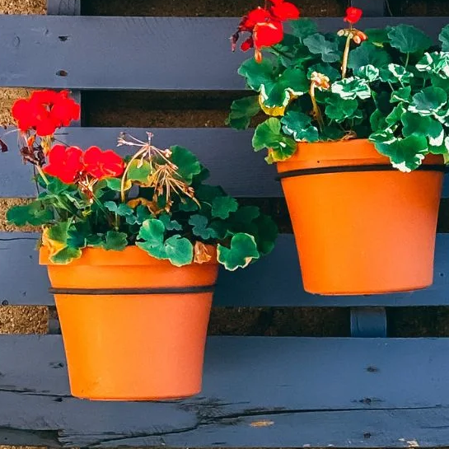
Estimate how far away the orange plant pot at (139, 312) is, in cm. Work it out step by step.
Edge pixels: (41, 264), (218, 264)
Real size ≈ 28.7 cm
Size in pixels = 218 - 41 = 177 px
Focal length ≈ 1300 px
Depth = focal length · real size / size in pixels = 1300 · 28.7 / 177 = 210.8 cm
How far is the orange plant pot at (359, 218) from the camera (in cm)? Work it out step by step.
Edge pixels: (276, 171), (444, 171)
Real size ≈ 26.7 cm
Size in pixels = 444 - 276 = 168 px
Depth = focal length · real size / size in pixels = 1300 · 26.7 / 168 = 206.6 cm
